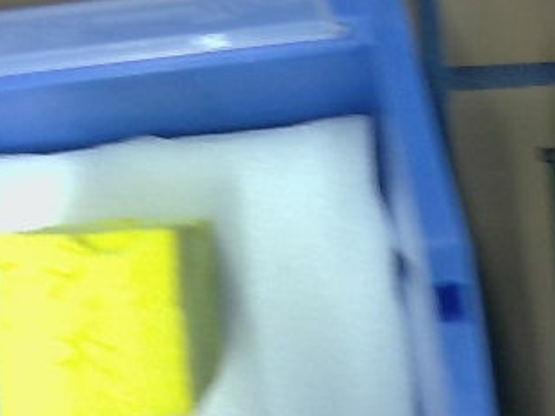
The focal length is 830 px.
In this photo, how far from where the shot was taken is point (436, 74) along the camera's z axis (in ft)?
1.085

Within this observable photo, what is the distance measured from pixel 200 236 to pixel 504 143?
128 millimetres

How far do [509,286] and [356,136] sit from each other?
91 mm

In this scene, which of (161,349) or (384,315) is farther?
(384,315)

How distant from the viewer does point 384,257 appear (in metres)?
0.311

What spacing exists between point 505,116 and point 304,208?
0.092 meters

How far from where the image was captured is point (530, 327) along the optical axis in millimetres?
332

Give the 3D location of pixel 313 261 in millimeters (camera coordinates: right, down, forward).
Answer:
(14, 20, 313)

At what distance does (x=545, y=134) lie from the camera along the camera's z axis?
32.8cm

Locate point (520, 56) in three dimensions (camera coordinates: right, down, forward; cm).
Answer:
(9.9, -6.2, 32.9)

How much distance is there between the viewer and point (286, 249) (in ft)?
1.029

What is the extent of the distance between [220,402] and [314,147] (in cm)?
10.3

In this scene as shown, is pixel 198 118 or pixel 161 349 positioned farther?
pixel 198 118

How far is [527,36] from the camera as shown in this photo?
328 millimetres

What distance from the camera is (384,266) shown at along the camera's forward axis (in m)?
0.311

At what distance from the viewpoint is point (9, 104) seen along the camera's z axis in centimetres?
29.2

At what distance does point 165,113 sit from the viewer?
0.304 meters

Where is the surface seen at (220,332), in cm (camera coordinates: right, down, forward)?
(-2.1, 4.7, 31.6)

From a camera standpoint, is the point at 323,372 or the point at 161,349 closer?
the point at 161,349

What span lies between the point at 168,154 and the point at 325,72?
0.071m

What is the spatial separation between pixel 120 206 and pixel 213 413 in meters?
0.086
